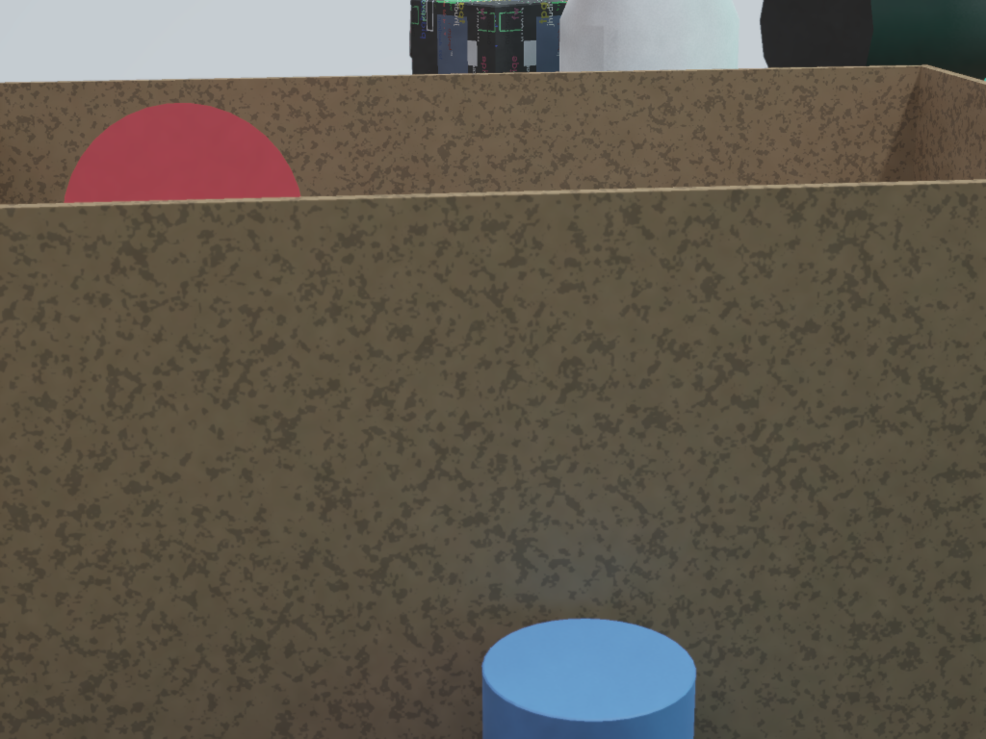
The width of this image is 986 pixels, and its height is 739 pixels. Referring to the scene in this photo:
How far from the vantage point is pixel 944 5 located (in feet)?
2.706

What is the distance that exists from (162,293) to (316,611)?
0.088 meters

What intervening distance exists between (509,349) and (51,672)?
0.139 m

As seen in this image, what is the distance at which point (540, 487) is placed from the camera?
1.248ft

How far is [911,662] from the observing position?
0.405 meters

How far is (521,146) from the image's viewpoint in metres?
0.613

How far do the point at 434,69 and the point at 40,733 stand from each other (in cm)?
41.1

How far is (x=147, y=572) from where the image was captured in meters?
0.376

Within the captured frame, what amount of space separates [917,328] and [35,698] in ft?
0.773

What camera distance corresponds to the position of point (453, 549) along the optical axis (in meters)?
0.383

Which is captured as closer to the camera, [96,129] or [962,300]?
[962,300]

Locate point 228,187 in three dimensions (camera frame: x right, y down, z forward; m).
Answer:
(-0.068, -0.047, 0.398)

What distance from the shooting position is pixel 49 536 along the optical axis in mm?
371

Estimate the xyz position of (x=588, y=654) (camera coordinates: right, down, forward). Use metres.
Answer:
(0.023, 0.068, 0.369)

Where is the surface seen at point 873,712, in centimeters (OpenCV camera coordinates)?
(10.1, 9.1, 40.9)

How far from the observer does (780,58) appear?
868 mm

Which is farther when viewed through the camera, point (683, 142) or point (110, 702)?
point (683, 142)

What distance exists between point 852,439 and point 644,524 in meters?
0.056

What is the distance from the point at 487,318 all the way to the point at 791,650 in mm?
121

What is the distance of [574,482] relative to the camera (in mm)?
381

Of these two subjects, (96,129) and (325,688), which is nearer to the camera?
(325,688)
